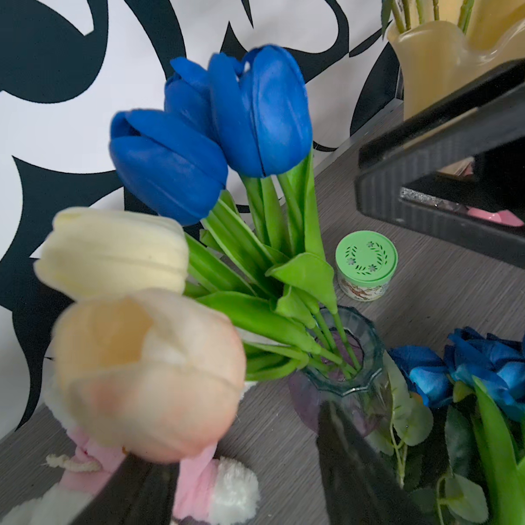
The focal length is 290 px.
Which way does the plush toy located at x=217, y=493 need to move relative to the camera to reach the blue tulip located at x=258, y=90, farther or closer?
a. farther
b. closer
b
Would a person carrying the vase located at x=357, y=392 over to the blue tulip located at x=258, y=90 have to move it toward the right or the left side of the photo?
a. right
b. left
b
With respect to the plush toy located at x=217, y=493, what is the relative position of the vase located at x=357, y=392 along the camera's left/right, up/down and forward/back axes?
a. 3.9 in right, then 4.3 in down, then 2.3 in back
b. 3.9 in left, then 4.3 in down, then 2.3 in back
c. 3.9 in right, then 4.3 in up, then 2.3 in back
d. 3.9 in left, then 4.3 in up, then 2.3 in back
c
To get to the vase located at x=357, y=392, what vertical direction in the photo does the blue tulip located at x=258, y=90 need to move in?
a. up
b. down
b
